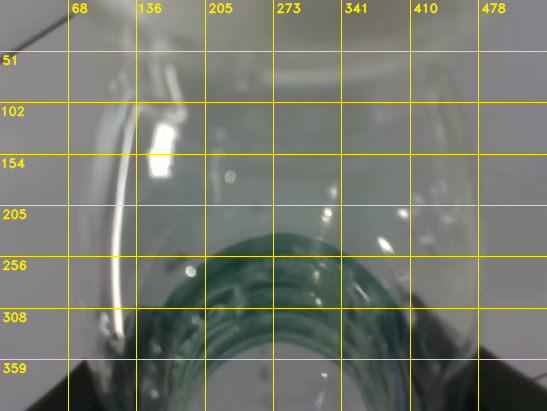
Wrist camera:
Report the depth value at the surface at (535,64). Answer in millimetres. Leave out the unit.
370
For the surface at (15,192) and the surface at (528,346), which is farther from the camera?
surface at (528,346)
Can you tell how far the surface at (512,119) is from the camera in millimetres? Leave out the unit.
380
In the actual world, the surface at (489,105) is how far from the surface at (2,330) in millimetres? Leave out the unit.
389
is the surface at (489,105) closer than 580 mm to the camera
Yes
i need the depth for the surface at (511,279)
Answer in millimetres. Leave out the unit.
412
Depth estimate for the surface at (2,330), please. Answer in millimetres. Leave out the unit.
383
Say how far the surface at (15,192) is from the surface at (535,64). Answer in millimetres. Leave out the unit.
378
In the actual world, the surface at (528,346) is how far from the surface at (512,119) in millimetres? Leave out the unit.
191
